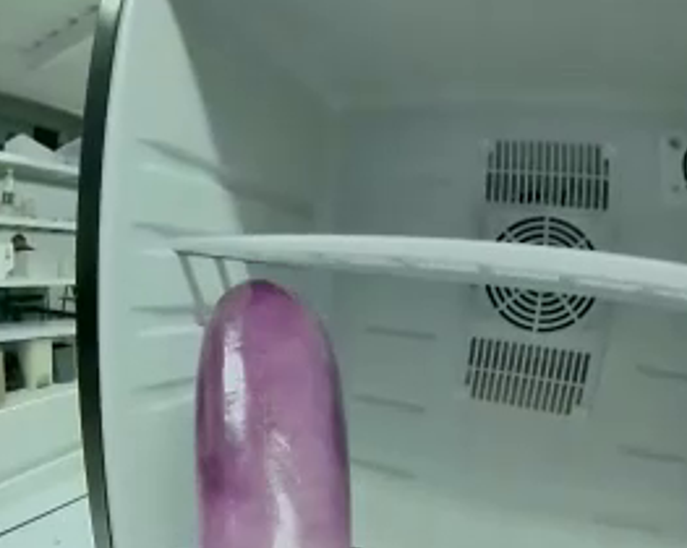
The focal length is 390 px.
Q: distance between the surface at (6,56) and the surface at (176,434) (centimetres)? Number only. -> 384.7
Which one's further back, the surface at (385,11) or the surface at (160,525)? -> surface at (385,11)
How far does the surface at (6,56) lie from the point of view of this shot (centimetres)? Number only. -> 238.1
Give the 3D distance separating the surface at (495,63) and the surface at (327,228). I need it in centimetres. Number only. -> 17.1
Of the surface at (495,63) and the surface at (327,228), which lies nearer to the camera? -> surface at (495,63)
